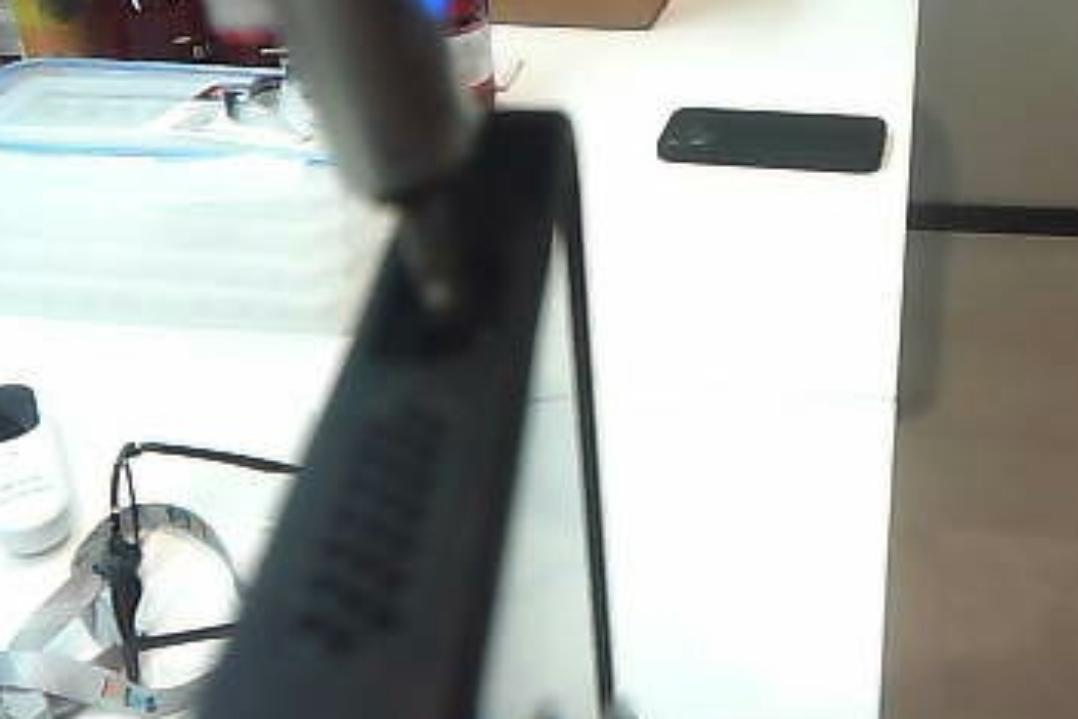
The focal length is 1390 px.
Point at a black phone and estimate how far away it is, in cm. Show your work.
Pixel: (717, 139)
Endpoints: (662, 133), (882, 145)
Span in the image = sqrt((882 - 662)^2 + (145 - 133)^2) = 220 px
True span: about 16.2 cm
Distance from the camera = focal length * true span / span in the image = 1390 * 16.2 / 220 = 102.4 cm
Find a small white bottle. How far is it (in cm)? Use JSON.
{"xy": [23, 493], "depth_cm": 65.8}
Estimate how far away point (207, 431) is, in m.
0.737
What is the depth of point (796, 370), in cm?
76.4
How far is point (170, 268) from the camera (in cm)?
81.4
